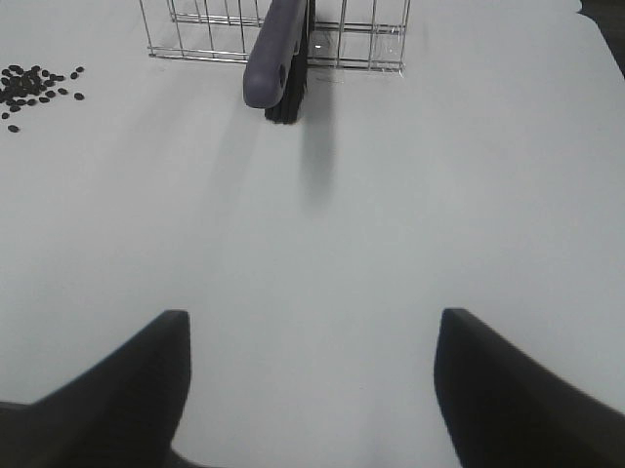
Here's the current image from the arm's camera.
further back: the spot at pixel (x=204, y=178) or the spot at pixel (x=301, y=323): the spot at pixel (x=204, y=178)
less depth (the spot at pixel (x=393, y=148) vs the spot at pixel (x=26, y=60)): the spot at pixel (x=393, y=148)
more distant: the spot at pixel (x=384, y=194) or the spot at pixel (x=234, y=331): the spot at pixel (x=384, y=194)
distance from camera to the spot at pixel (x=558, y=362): 354 millimeters
